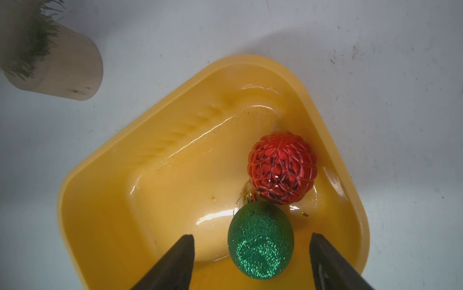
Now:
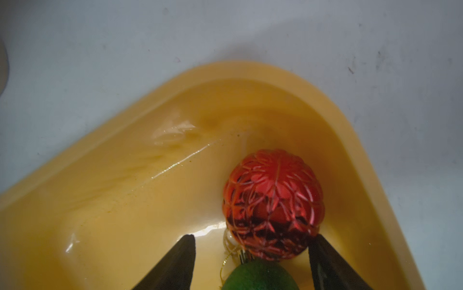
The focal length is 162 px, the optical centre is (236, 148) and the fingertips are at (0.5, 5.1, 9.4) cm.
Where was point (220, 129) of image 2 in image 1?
[235, 107]
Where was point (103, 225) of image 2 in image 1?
[153, 178]
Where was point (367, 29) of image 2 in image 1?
[344, 30]
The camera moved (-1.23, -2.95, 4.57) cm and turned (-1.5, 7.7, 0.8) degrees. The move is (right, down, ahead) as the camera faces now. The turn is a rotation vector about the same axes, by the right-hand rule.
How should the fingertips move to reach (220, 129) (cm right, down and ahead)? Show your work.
Match in image 1: (235, 107)
Lens distortion: small, but non-square pixels can throw off triangulation
Depth ≈ 11.8 cm
Right of the camera = (x - centre x) × depth / focal length = (220 - 236) × 11.8 / 162 = -1.2 cm
Down from the camera = (y - centre y) × depth / focal length = (129 - 148) × 11.8 / 162 = -1.4 cm
From the fingertips = (right, down, depth) - fingertips = (-1.2, -1.4, 11.8) - (0.5, 5.1, 9.4) = (-1.7, -6.5, 2.4) cm
Between the fingers? no
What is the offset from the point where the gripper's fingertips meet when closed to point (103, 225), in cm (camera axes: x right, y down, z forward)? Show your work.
Match in image 1: (153, 178)
Lens distortion: small
With the camera's turn undone = (153, 178) rotated by (1.5, -7.7, -0.8) degrees = (124, 177)
Disparity in y = 177 - 225 = -48 px
Pixels from centre = 177 - 148 = 29 px
Depth = (focal length × move down - pixels from centre × move ahead) / disparity = (162 × (-2.95) - 29 × 4.57) / (-48) = (-477.9 - 132.53) / (-48) = -610.43 / (-48) = 12.7 cm
Right of the camera ≈ -10.5 cm
Down from the camera ≈ 5.6 cm
From the fingertips = (right, down, depth) - fingertips = (-10.5, 5.6, 12.7) - (0.5, 5.1, 9.4) = (-11.0, 0.5, 3.3) cm
Between the fingers? no
